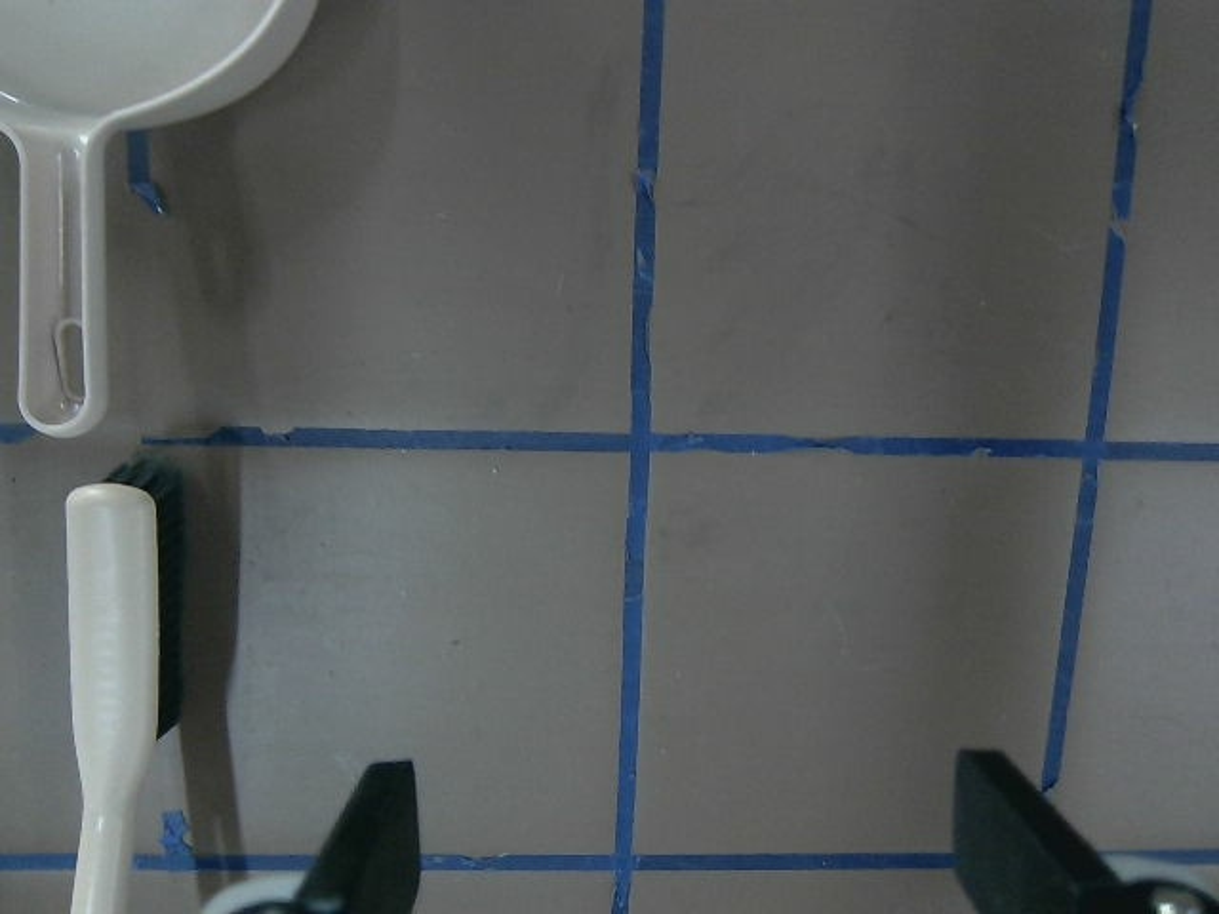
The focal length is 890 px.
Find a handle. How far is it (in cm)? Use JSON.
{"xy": [61, 334], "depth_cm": 38.7}
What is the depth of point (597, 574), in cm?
46.4
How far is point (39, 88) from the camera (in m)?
0.41
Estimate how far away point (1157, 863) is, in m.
0.51
